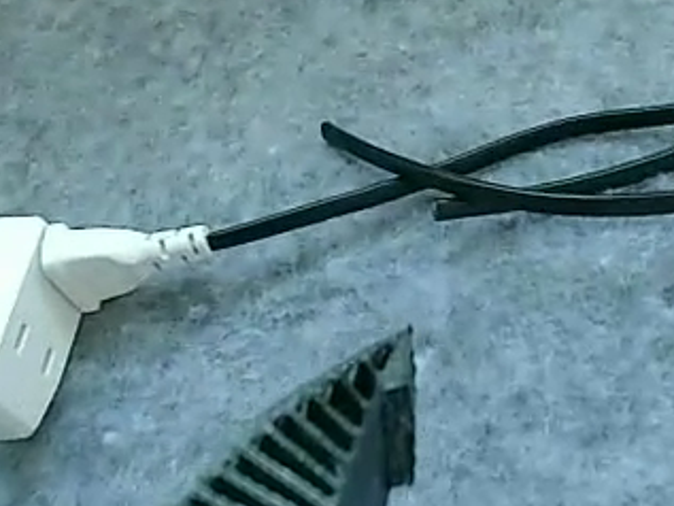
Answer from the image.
**Question:** Now find how far the spot at (x=460, y=9) is from the seated plug @ (x=109, y=262).
**Answer:** 10.6 cm

**Question:** How much distance lies between the spot at (x=570, y=468) and the spot at (x=3, y=307), point to point?
**Answer:** 13.1 cm

**Question:** I want to know how far the spot at (x=570, y=468) is from the camera.
**Answer:** 19.2 cm

**Question:** the camera and the spot at (x=3, y=307) less than 30 cm apart? (Y/N)
**Answer:** Y

